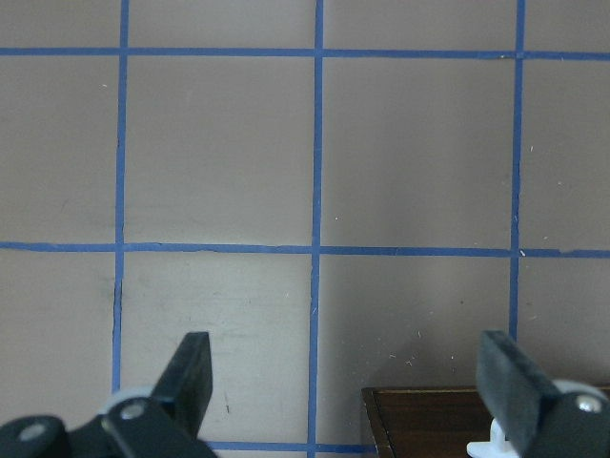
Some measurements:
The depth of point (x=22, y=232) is 0.539 m.
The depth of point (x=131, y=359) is 0.535 m.
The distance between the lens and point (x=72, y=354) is 0.536 m.
